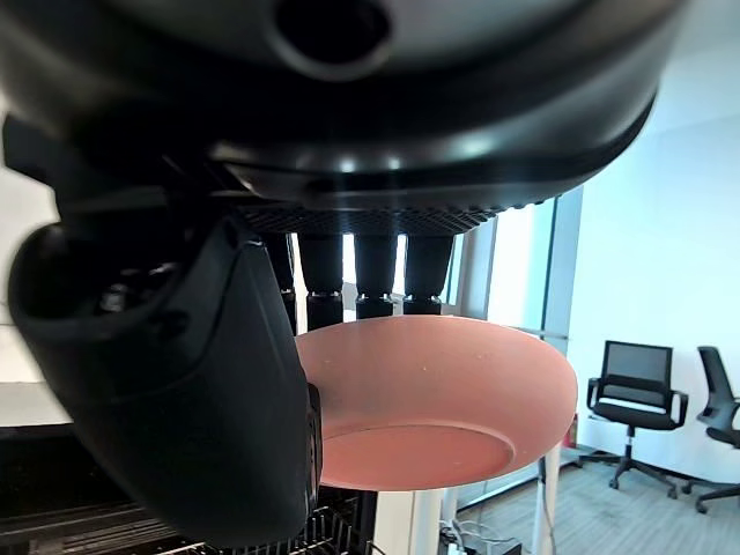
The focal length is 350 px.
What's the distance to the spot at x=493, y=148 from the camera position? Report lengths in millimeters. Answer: 53 millimeters
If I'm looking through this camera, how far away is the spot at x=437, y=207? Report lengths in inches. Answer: 2.7 inches
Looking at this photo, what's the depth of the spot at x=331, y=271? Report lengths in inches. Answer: 5.0 inches
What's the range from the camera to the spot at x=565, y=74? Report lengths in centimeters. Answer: 4.4 centimeters
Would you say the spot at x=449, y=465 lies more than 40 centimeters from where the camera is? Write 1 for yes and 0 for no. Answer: 0
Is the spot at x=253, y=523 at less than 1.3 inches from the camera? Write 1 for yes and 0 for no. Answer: 0
